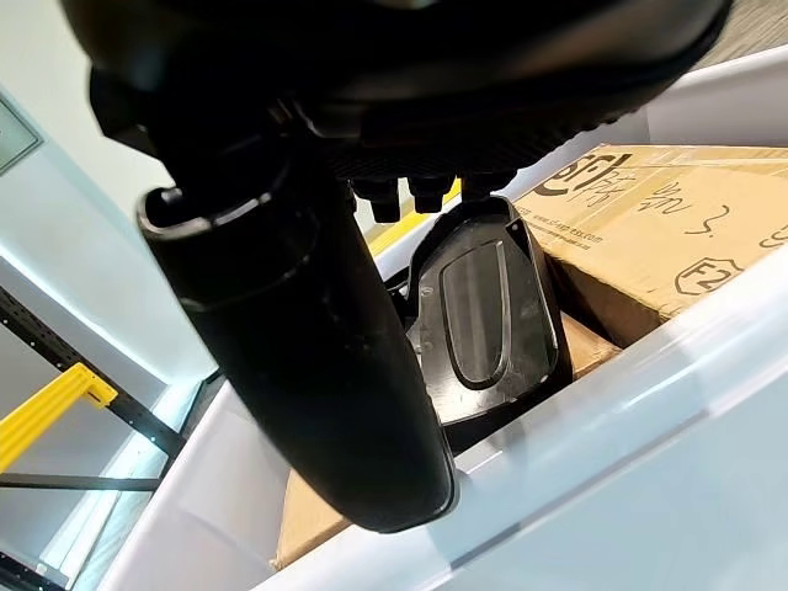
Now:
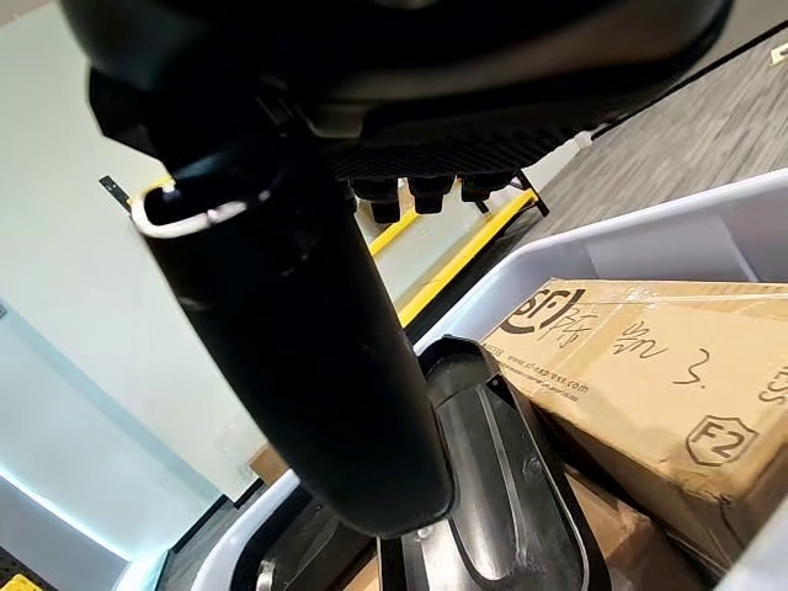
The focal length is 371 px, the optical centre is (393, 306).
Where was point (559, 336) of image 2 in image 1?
[590, 197]
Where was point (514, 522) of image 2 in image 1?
[502, 345]
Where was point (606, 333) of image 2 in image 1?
[637, 193]
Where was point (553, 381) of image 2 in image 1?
[571, 234]
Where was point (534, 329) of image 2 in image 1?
[568, 191]
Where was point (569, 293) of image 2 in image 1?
[614, 158]
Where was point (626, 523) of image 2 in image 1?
[600, 351]
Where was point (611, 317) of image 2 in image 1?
[648, 179]
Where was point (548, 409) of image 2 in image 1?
[559, 257]
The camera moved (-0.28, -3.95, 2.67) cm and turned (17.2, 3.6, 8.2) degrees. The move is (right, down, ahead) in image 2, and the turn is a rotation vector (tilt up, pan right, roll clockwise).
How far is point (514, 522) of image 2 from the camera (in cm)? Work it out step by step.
In image 1: (502, 345)
Lens distortion: small
Without the rotation = (502, 345) rotated by (-17.2, -3.6, -8.2) degrees = (497, 447)
Parallax in y = 447 − 522 = -75 px
Pixels from centre = 447 − 306 = 141 px
Depth = (focal length × move down − pixels from centre × move ahead) ÷ parallax = (371 × (-3.95) − 141 × 2.67) ÷ (-75) = (-1465.45 − 376.47) ÷ (-75) = -1841.92 ÷ (-75) = 24.6 cm
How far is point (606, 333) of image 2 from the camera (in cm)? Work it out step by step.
In image 1: (637, 193)
Lens distortion: small
Without the rotation = (637, 193) rotated by (-17.2, -3.6, -8.2) degrees = (584, 281)
Parallax in y = 281 − 333 = -52 px
Pixels from centre = 281 − 306 = -25 px
Depth = (focal length × move down − pixels from centre × move ahead) ÷ parallax = (371 × (-3.95) − (-25) × 2.67) ÷ (-52) = (-1465.45 − (-66.75)) ÷ (-52) = -1398.7 ÷ (-52) = 26.9 cm
